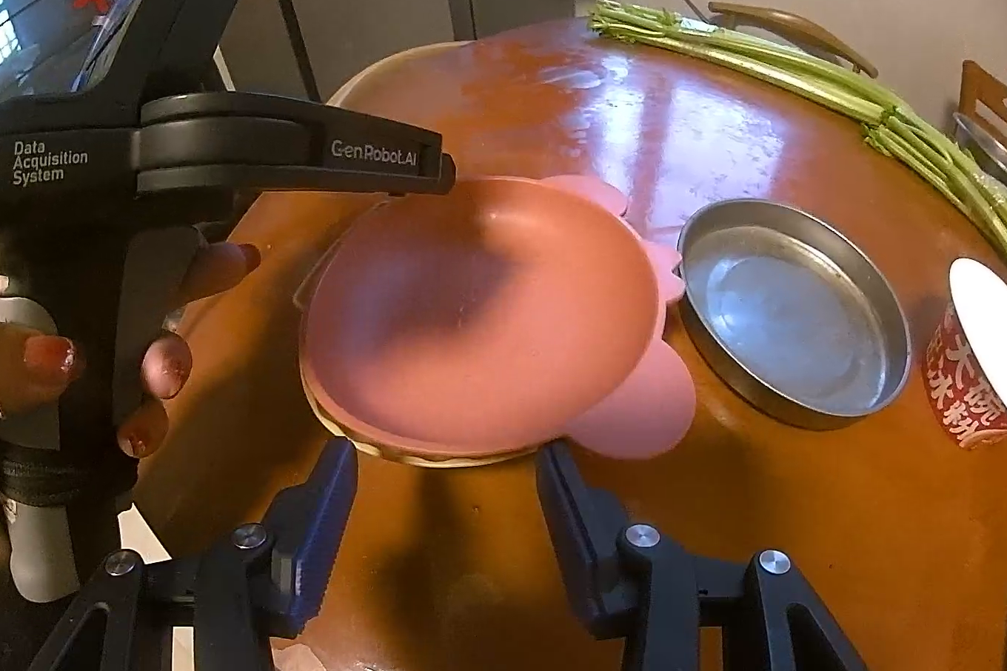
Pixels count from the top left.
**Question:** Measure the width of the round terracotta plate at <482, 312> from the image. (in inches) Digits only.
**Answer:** 5.3

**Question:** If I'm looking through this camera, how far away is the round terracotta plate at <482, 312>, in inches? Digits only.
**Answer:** 7.5

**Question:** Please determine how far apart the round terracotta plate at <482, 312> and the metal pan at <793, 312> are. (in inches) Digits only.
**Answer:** 6.2

